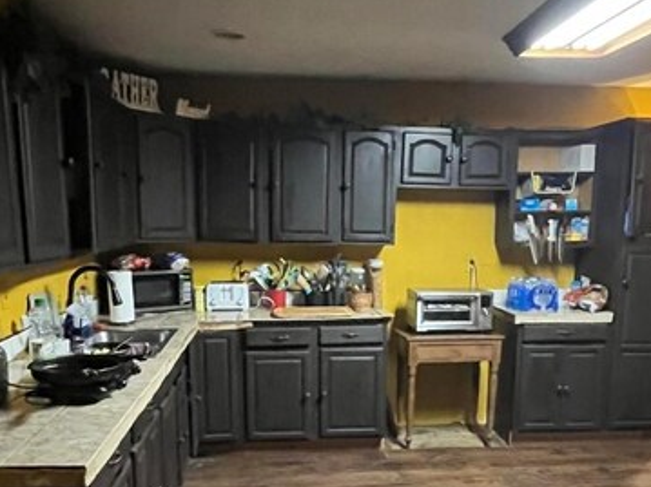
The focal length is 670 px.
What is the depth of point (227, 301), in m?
4.309
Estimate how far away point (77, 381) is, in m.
2.271
